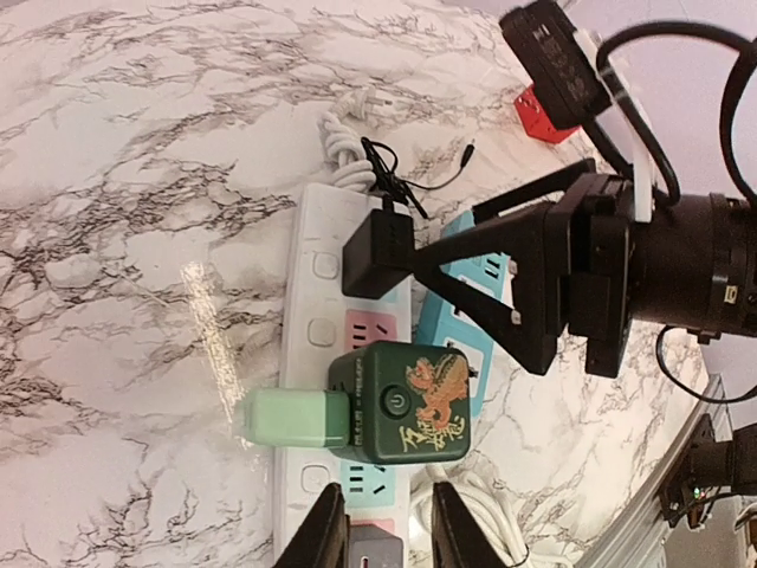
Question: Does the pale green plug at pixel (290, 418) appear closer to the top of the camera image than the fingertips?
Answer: Yes.

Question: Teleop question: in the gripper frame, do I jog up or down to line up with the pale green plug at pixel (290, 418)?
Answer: Down.

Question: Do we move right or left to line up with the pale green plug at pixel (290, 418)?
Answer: Left.

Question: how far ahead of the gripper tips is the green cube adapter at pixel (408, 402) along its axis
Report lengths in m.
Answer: 0.073 meters.

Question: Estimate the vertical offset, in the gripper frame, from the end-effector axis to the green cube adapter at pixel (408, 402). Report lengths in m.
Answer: Down by 0.028 meters.

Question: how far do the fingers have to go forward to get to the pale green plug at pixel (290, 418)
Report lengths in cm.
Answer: 6.4 centimeters.

